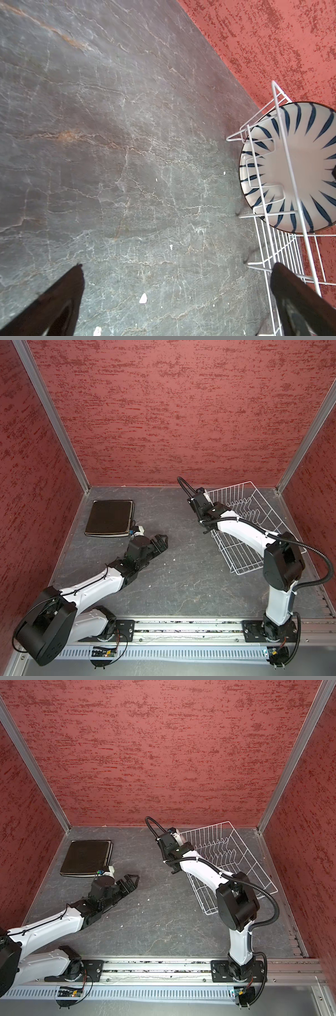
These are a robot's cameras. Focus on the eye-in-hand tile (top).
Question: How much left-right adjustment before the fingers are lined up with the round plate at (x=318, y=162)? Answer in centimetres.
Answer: 21.8 centimetres right

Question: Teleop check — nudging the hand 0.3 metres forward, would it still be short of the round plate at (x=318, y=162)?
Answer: No

